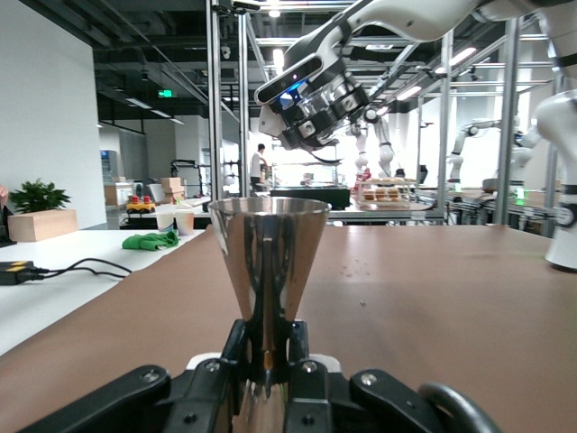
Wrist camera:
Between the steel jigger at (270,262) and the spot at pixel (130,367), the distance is 36.3 centimeters.
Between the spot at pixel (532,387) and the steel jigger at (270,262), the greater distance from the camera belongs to the spot at pixel (532,387).
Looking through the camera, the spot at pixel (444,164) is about 202.8 centimeters away.
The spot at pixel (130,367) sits 39.7 centimeters from the camera.
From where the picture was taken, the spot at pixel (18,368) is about 39.8 centimeters away.
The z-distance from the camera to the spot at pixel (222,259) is 90.4 centimeters.
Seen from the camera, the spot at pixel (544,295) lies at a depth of 61.0 centimeters.
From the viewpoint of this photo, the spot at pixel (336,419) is 10.7 centimeters away.
